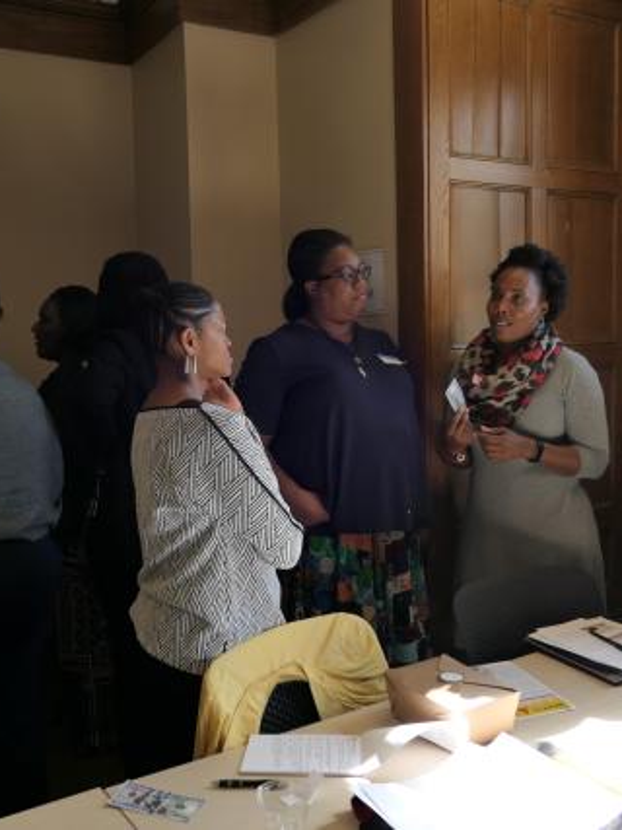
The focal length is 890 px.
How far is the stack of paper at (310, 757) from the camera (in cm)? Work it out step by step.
Opposite edges: (242, 754), (364, 756)
Actual size parallel to the image plane ≈ 19.9 cm
Size in the image = √((364 − 242)² + (756 − 754)²) = 122 px
Depth = focal length × actual size / size in the image = 890 × 19.9 / 122 = 145.2 cm
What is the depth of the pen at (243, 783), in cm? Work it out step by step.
Opposite edges: (214, 782), (274, 782)
Actual size parallel to the image plane ≈ 9.4 cm
Size in the image = 274 − 214 = 60 px
Depth = focal length × actual size / size in the image = 890 × 9.4 / 60 = 139.4 cm
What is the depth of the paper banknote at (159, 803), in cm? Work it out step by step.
Opposite edges: (105, 791), (200, 809)
Actual size parallel to the image plane ≈ 14.5 cm
Size in the image = √((200 − 105)² + (809 − 791)²) = 97 px
Depth = focal length × actual size / size in the image = 890 × 14.5 / 97 = 133.0 cm
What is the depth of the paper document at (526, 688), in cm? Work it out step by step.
Opposite edges: (480, 667), (570, 708)
Actual size parallel to the image plane ≈ 18.8 cm
Size in the image = √((570 − 480)² + (708 − 667)²) = 99 px
Depth = focal length × actual size / size in the image = 890 × 18.8 / 99 = 169.0 cm
